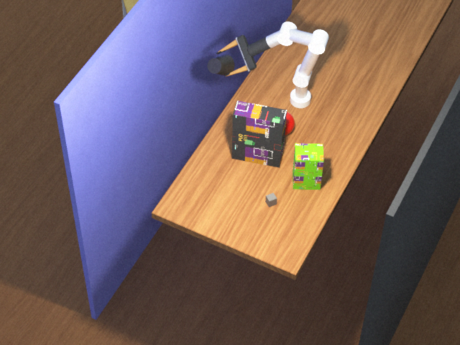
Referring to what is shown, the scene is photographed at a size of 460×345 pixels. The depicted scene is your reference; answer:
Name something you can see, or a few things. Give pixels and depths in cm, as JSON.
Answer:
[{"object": "block", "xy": [271, 200], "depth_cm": 336.2}]

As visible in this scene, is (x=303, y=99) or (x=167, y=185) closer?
(x=303, y=99)

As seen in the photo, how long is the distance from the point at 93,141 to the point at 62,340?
0.966 meters

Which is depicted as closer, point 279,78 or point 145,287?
point 279,78

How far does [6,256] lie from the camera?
4.296 m

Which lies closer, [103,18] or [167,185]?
[167,185]

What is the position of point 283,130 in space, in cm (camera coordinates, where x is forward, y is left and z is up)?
(337.1, -16.8, 13.2)

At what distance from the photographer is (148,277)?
167.01 inches

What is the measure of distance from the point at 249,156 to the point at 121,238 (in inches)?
31.18

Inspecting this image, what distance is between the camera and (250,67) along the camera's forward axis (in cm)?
358.3

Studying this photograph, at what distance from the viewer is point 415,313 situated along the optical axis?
4.155 meters

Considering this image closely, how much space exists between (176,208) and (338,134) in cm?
61.7

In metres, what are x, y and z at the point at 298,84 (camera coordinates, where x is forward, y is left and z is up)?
(3.565, -0.228, 0.293)

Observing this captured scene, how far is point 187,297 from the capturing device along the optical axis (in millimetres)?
4186

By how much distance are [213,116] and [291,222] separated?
1228mm

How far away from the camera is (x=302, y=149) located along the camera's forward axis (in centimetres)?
334.2

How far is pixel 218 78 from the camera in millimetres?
4365

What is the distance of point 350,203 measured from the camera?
4.480 m
